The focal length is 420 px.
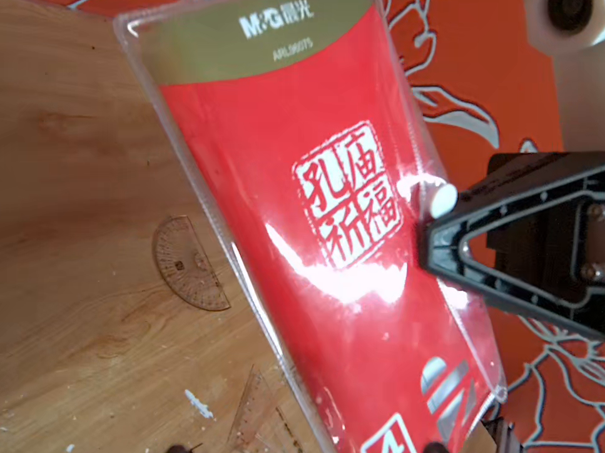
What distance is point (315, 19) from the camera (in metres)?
0.139

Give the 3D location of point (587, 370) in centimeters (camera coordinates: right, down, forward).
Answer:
(40.2, 19.1, 59.2)

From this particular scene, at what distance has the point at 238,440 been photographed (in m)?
0.325

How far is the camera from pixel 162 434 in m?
0.288

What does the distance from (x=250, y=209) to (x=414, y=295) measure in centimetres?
7.2

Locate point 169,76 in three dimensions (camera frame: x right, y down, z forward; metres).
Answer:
(-0.037, -0.040, 0.119)

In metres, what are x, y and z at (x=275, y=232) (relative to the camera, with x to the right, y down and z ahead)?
(-0.008, 0.002, 0.130)

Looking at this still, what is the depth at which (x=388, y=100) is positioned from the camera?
152mm

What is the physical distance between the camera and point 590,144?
198 mm

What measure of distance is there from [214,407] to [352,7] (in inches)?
11.20

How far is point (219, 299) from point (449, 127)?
0.428 m

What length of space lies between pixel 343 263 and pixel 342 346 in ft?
0.086

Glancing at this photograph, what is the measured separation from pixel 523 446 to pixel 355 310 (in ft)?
2.203

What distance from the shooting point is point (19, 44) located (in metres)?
0.393

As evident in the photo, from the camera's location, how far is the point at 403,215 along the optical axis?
155 millimetres

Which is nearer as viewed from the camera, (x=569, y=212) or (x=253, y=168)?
(x=253, y=168)

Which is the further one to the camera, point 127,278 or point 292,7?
point 127,278

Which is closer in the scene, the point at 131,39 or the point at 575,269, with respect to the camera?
the point at 131,39

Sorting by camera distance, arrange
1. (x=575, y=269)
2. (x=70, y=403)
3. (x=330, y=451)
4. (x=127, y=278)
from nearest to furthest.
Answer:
(x=330, y=451), (x=575, y=269), (x=70, y=403), (x=127, y=278)

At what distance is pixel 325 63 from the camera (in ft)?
0.456

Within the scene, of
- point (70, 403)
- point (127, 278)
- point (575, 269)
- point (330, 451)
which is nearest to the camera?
point (330, 451)

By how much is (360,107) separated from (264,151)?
0.040 metres

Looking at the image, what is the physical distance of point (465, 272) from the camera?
16.6 cm
